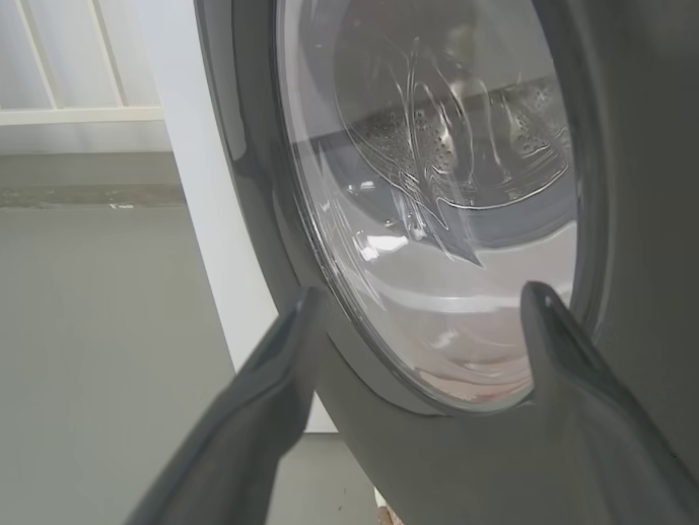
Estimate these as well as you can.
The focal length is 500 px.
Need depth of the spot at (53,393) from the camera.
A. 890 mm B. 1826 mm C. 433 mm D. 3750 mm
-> A.
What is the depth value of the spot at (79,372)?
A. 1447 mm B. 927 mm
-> B.
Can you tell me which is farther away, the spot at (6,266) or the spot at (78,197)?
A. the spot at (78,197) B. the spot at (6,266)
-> A.
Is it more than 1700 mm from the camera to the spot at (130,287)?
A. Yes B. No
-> B.
